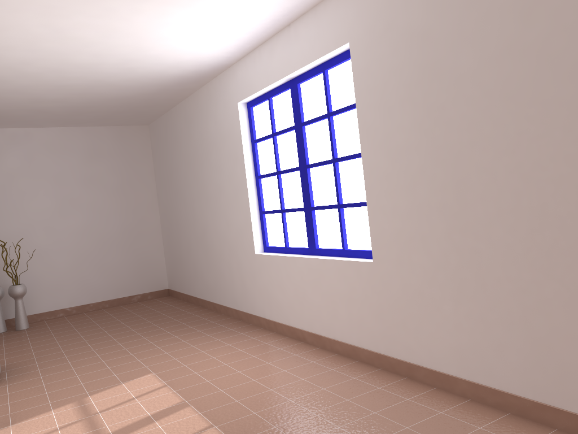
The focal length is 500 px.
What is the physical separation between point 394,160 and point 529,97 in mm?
908

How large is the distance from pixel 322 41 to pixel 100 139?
14.7ft

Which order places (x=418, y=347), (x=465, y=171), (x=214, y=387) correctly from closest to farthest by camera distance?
(x=465, y=171)
(x=418, y=347)
(x=214, y=387)

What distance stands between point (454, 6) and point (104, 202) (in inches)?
222

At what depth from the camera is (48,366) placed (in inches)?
169

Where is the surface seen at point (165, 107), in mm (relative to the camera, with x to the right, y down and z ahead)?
(-1524, -1356, 6184)

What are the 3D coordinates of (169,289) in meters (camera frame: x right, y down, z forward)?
(-1.74, 1.05, 7.30)

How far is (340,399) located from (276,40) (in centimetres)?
271

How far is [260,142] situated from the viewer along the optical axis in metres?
4.82

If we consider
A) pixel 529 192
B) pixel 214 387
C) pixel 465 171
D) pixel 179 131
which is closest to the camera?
pixel 529 192

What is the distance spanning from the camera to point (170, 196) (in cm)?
677

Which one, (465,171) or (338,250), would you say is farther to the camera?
(338,250)

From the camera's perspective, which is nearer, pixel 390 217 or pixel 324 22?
pixel 390 217

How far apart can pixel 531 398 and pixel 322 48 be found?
2.49 m

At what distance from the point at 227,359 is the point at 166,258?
3.62 m

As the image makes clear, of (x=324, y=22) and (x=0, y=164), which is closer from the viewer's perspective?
(x=324, y=22)

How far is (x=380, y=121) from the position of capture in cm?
306

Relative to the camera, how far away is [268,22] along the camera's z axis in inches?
146

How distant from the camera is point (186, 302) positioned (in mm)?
6590

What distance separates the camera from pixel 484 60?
239cm

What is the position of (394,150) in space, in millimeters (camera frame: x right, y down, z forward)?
(631, -399, 2984)

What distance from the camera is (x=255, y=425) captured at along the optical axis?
267 cm

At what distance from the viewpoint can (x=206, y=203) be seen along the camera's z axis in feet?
18.6
